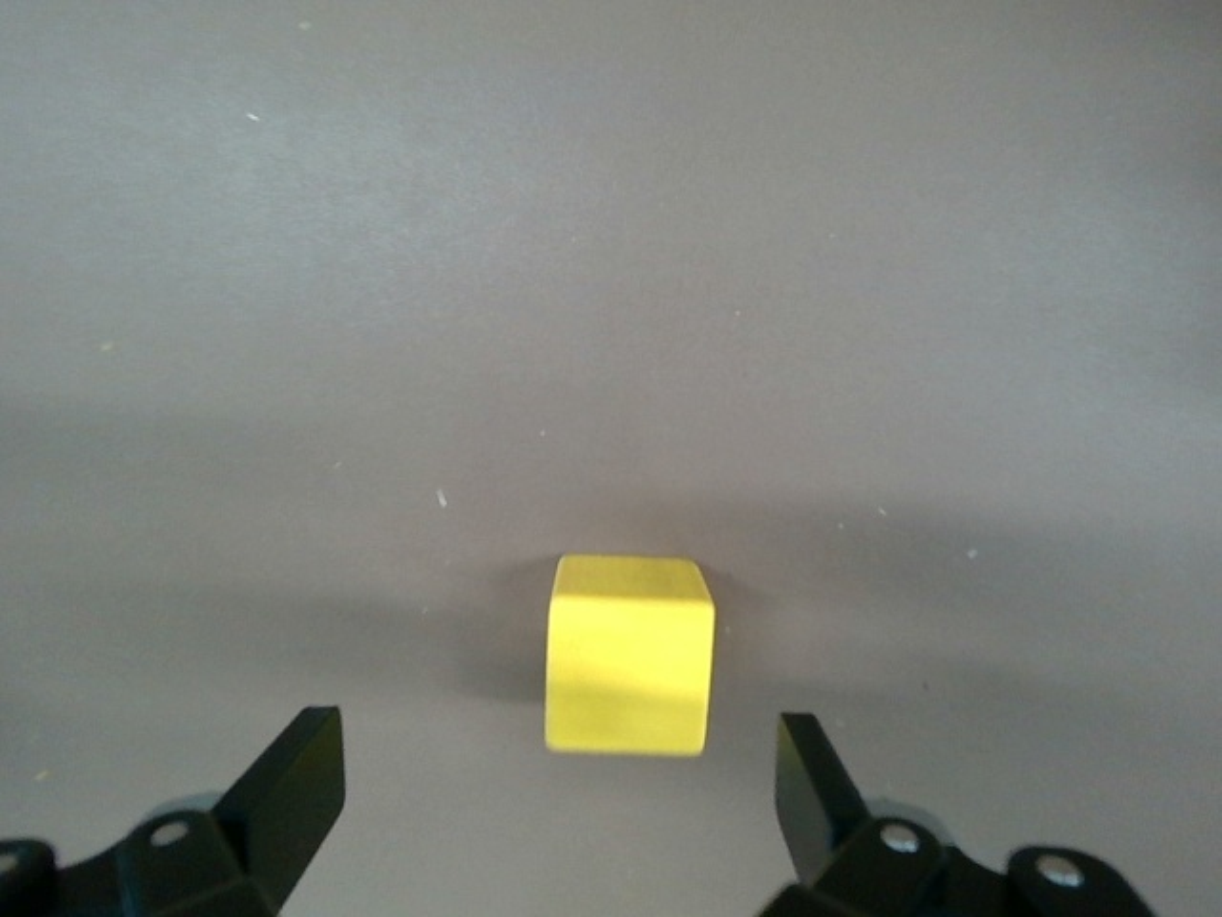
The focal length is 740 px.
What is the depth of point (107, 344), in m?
0.26
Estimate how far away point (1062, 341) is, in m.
0.25
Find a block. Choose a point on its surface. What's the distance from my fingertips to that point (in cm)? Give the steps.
Where the fingertips would meet: at (567, 730), depth ~ 16.4 cm
Block: at (631, 619), depth ~ 22.0 cm
Forward = object depth - fingertip depth = 22.0 - 16.4 = 5.6 cm
Right of the fingertips ~ 1.5 cm
Down from the fingertips ~ -1.3 cm
Distance = sqrt(forward**2 + right**2 + down**2) = sqrt(5.6**2 + 1.5**2 + (-1.3)**2) = 5.9 cm
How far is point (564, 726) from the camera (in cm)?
22.5
